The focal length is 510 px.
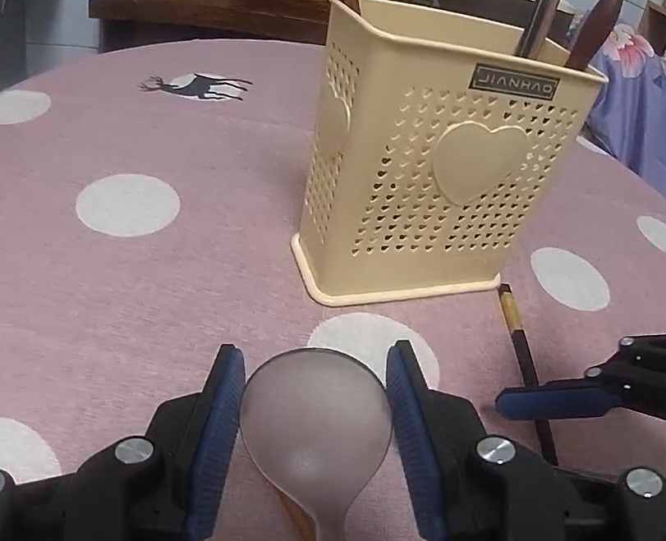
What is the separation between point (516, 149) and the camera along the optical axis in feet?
0.787

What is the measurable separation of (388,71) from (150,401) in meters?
0.177

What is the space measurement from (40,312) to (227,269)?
11.1cm

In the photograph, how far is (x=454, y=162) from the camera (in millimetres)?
233

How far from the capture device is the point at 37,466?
0.175 m

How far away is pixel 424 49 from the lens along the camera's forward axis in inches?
7.27

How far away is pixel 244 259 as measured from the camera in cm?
29.7

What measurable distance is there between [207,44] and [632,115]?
73.0cm

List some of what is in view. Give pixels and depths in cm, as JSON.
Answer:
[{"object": "translucent plastic spoon", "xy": [317, 424], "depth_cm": 12.4}, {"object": "round table", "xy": [28, 291], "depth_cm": 24.0}, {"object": "cream perforated utensil holder", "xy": [439, 178], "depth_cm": 23.9}]

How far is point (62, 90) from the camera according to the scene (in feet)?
1.350

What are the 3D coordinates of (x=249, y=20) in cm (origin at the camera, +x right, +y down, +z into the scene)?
(-13.2, -39.5, 71.9)

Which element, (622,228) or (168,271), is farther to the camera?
(622,228)

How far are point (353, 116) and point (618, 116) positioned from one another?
77.3 centimetres

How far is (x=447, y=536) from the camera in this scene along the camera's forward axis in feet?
0.223

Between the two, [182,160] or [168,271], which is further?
[182,160]

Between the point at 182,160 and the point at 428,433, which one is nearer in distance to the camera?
the point at 428,433

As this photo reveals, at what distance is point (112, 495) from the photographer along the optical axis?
6.8cm

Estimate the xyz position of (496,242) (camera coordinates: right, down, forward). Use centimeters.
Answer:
(9.9, -1.6, 29.4)
